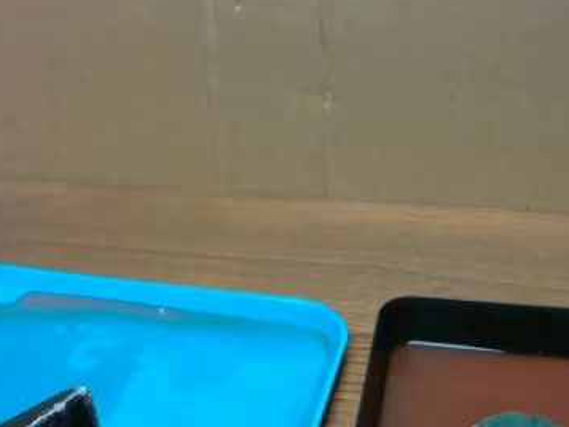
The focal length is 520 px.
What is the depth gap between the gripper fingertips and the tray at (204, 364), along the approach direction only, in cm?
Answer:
22.8
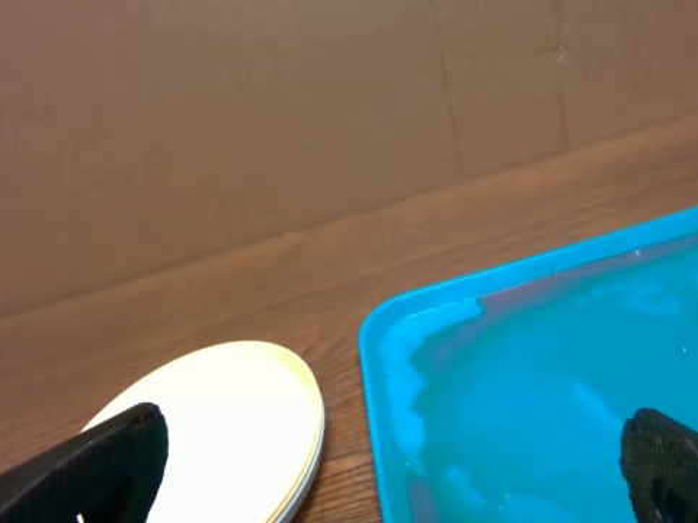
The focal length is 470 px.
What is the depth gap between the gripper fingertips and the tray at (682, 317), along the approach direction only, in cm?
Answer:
20.3
